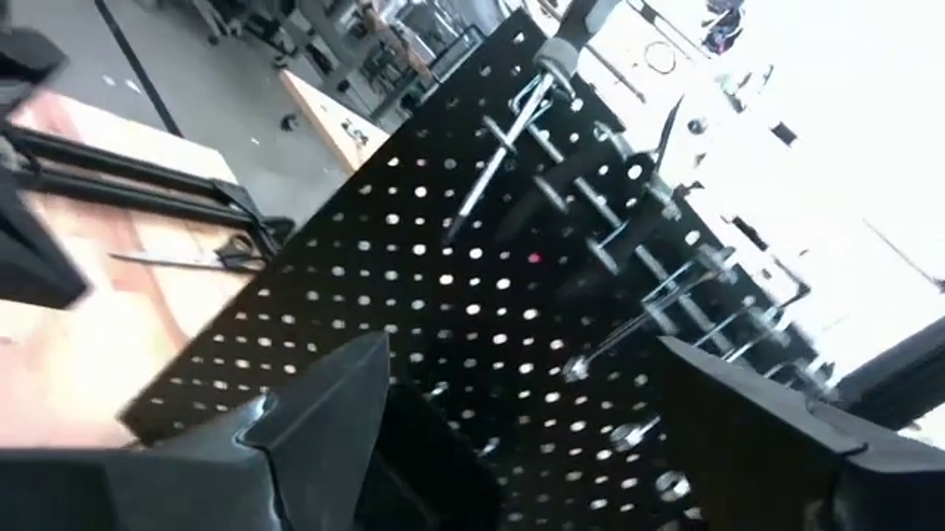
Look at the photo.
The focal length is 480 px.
How far is the board at pixel [442, 295] from the end effector fingertips in cm? Digits only. Answer: 20.6
